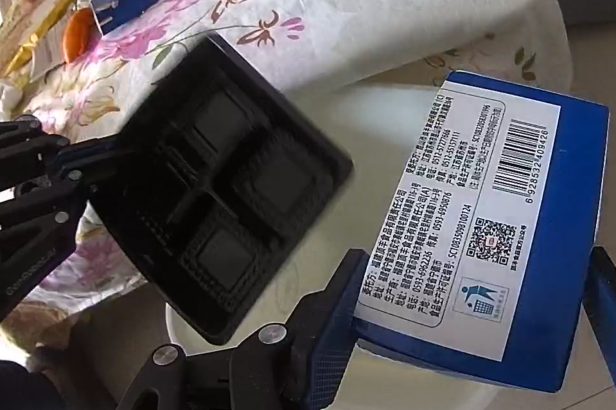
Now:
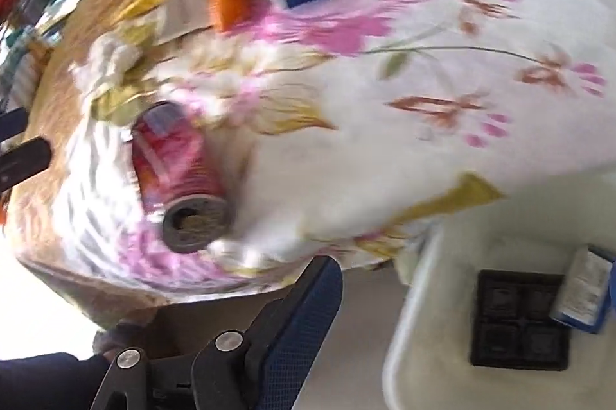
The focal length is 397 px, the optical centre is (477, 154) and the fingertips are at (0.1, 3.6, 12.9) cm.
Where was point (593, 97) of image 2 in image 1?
[291, 40]
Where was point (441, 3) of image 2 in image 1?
[202, 3]
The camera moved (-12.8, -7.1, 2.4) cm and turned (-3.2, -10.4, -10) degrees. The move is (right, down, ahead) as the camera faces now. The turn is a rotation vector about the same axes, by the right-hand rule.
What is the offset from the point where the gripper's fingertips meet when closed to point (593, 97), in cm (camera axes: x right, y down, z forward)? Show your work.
Same point in image 1: (291, 40)
Lens distortion: too large to triangulate
Estimated depth ≈ 21.9 cm
Right of the camera ≈ 6.7 cm
Down from the camera ≈ -3.3 cm
From the fingertips = (right, down, depth) - fingertips = (6.7, -3.3, 21.9) - (0.1, 3.6, 12.9) = (6.6, -6.9, 9.0) cm
Would closing now pinch that exact spot? no
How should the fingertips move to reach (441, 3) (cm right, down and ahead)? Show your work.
Same point in image 1: (202, 3)
Lens distortion: too large to triangulate
Estimated depth ≈ 25.5 cm
Right of the camera ≈ -2.4 cm
Down from the camera ≈ -10.3 cm
From the fingertips = (right, down, depth) - fingertips = (-2.4, -10.3, 25.5) - (0.1, 3.6, 12.9) = (-2.5, -13.9, 12.6) cm
Would closing now pinch that exact spot? no
